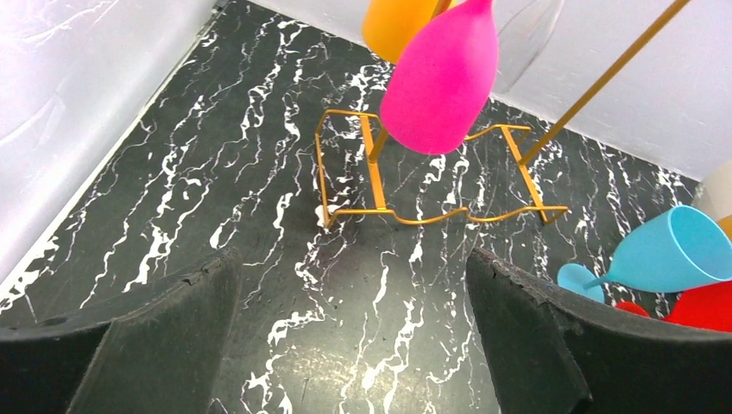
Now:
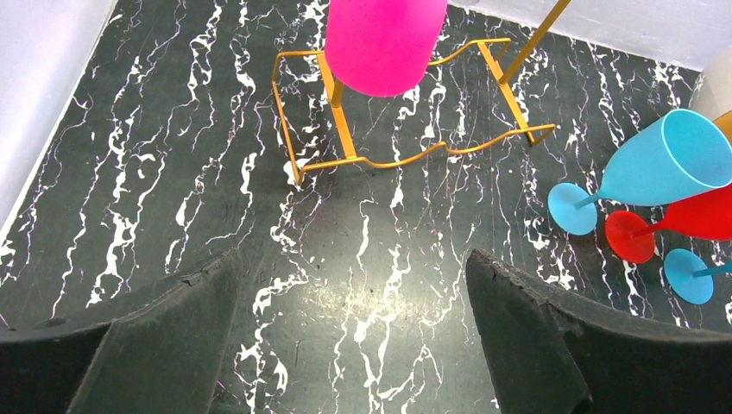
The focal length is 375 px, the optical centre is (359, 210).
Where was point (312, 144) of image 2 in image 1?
[344, 193]
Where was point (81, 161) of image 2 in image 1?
[135, 176]
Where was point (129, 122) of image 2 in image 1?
[184, 148]
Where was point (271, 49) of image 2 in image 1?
[318, 106]
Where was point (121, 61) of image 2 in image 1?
[187, 97]
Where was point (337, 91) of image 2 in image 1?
[376, 148]
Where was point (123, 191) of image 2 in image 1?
[166, 208]
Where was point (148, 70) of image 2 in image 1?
[208, 107]
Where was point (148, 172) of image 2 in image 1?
[193, 194]
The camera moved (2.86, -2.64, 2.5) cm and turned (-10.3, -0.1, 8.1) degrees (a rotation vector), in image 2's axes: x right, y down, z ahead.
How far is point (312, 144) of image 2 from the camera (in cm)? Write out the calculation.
In image 1: (344, 193)
Lens distortion: small
With the camera's turn undone = (344, 193) rotated by (10.3, 0.1, -8.1) degrees = (337, 127)
Shift in x = 337 - 312 = 25 px
Pixels from centre = 337 - 359 = -22 px
Depth = (focal length * move right - pixels from centre * move ahead) / shift = (375 * 2.86 - (-22) * 2.5) / 25 = (1072.5 - (-55)) / 25 = 1127.5 / 25 = 45.1 cm
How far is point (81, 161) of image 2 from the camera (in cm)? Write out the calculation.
In image 1: (135, 176)
Lens distortion: small
With the camera's turn undone = (135, 176) rotated by (10.3, 0.1, -8.1) degrees = (123, 140)
Shift in x = 123 - 81 = 42 px
Pixels from centre = 123 - 359 = -236 px
Depth = (focal length * move right - pixels from centre * move ahead) / shift = (375 * 2.86 - (-236) * 2.5) / 42 = (1072.5 - (-590)) / 42 = 1662.5 / 42 = 39.6 cm
